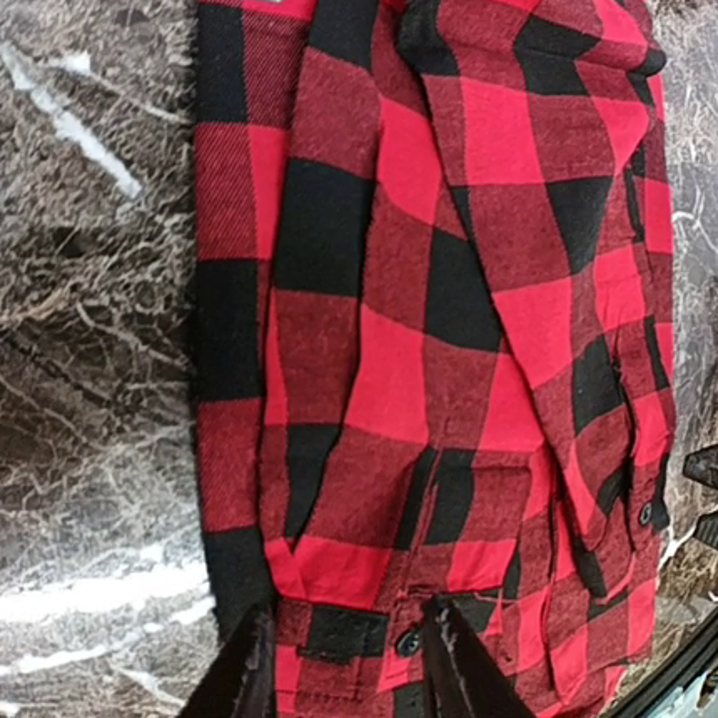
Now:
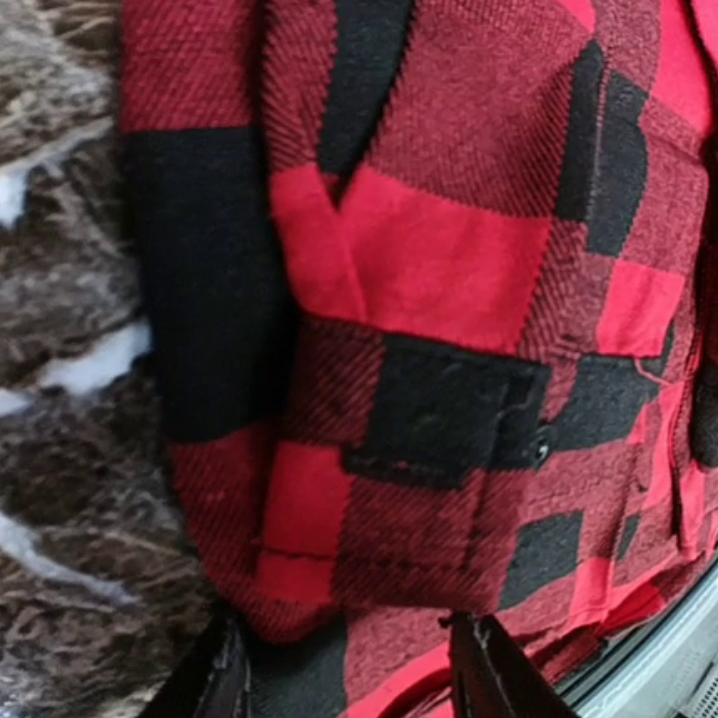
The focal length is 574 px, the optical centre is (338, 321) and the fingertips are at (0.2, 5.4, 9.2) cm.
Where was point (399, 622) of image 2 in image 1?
out of view
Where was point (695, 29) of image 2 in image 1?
[525, 388]
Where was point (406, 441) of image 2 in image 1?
[324, 644]
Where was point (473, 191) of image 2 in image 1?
[356, 537]
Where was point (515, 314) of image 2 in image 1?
[371, 593]
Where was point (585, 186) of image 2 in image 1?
[414, 525]
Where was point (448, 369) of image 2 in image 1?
[340, 616]
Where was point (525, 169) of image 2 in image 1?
[383, 522]
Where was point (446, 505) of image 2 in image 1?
[344, 671]
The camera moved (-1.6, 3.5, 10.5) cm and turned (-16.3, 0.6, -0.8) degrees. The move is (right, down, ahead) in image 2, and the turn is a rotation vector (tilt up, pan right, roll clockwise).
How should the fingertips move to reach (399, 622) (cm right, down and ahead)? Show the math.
Match in image 1: out of view, so can't triangulate
Estimated depth ~ 10.7 cm
Right of the camera ~ 1.3 cm
Down from the camera ~ 6.2 cm
From the fingertips = (right, down, depth) - fingertips = (1.3, 6.2, 10.7) - (0.2, 5.4, 9.2) = (1.1, 0.8, 1.5) cm
Would closing now pinch that exact spot? maybe
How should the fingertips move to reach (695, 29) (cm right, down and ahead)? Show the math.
Match in image 1: (525, 388)
Lens distortion: too large to triangulate
Estimated depth ~ 10.5 cm
Right of the camera ~ 8.5 cm
Down from the camera ~ -6.9 cm
From the fingertips = (right, down, depth) - fingertips = (8.5, -6.9, 10.5) - (0.2, 5.4, 9.2) = (8.3, -12.3, 1.3) cm
Would closing now pinch that exact spot? no
